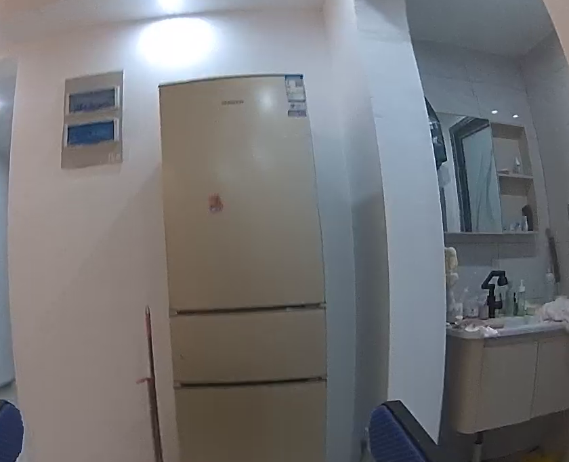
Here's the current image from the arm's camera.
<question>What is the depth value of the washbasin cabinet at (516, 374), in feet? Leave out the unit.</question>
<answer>4.9</answer>
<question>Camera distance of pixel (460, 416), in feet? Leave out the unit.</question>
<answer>4.9</answer>
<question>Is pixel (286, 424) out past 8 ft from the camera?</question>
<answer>Nope</answer>
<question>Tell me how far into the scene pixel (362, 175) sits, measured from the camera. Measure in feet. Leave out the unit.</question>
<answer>5.7</answer>
